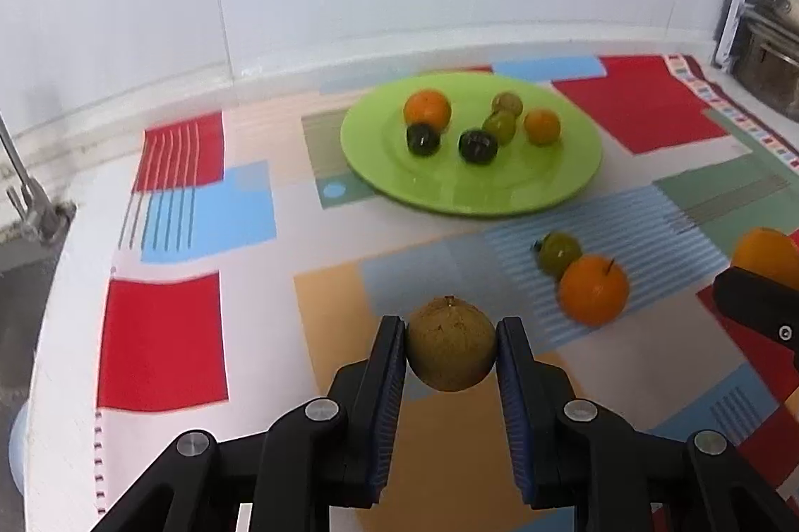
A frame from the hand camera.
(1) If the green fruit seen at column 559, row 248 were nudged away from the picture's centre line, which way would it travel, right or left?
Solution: right
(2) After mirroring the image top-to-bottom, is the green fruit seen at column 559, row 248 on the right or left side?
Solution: right
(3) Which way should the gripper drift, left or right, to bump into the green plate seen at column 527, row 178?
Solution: right
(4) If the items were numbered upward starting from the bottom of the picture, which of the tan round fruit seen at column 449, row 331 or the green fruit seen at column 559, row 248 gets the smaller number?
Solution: the tan round fruit
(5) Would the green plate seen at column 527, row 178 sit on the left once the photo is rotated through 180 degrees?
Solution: yes
